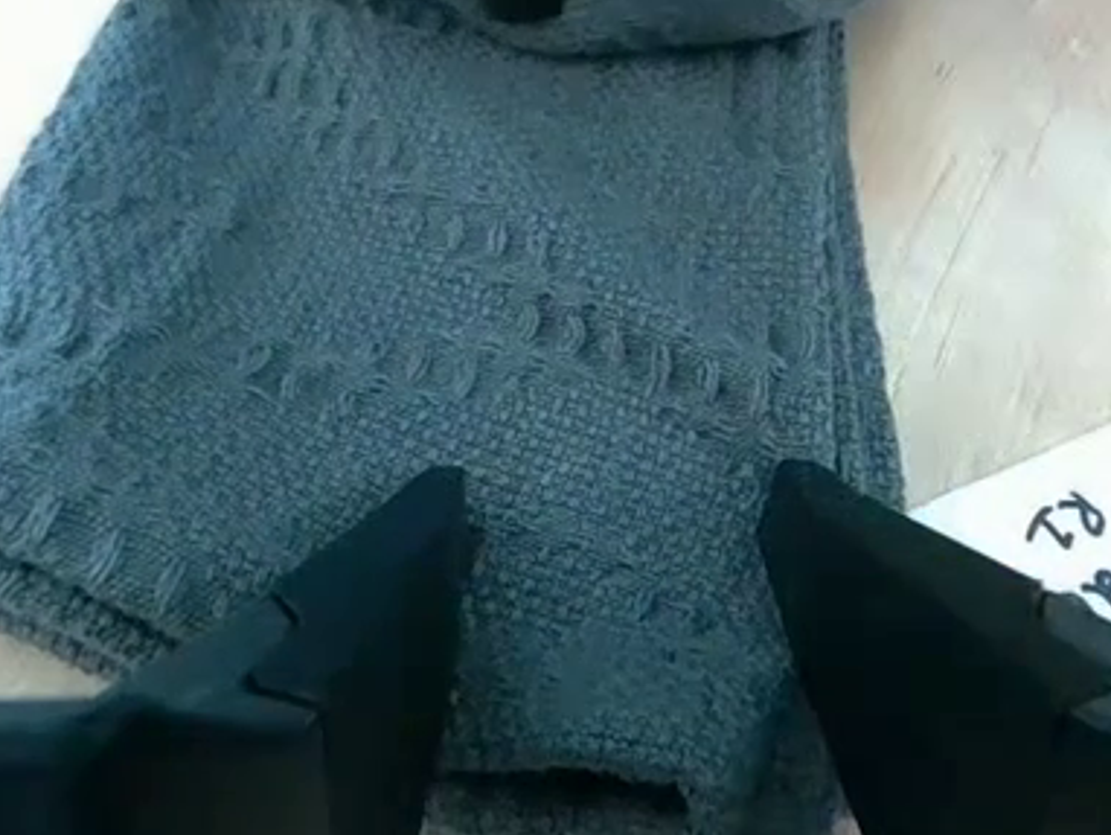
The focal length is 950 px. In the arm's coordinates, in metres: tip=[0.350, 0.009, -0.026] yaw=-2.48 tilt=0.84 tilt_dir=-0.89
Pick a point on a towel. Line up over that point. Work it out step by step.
Towel: pixel (481, 327)
Where the gripper would land: (628, 552)
Error right in the picture ≈ -0.019 m
Error up in the picture ≈ 0.030 m
Picture right, in the arm's axes = (cos(yaw), sin(yaw)) = (cos(-2.48), sin(-2.48)) = (-0.789, -0.614)
Picture up, in the arm's axes = (-sin(yaw), cos(yaw)) = (0.614, -0.789)
Move = error right × picture right + error up × picture up = -0.019 × (-0.789, -0.614) + 0.030 × (0.614, -0.789) = (0.033, -0.012) m
Goal = tip + move = (0.350, 0.009) + (0.033, -0.012) = (0.383, -0.003) m
Length of the move = √(0.033² + (-0.012)²) = 0.035 m
Lined up already (within 0.02 m)? 0.035 ≥ 0.02, so no
